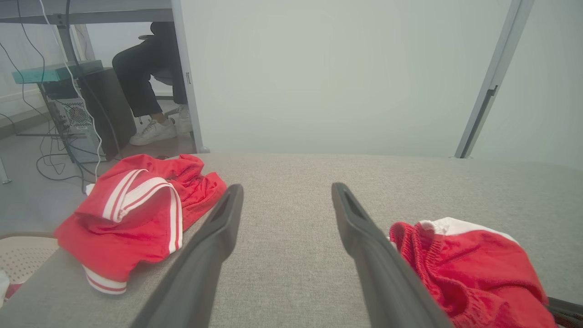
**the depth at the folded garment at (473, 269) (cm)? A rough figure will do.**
20 centimeters

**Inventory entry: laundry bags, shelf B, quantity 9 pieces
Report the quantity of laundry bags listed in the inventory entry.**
The entry lists 9 pieces.

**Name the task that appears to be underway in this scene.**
Handling or folding clothes

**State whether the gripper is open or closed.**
Open

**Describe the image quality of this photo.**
The picture looks hazy and low in contrast, with the nearby gripper fingers blurred.

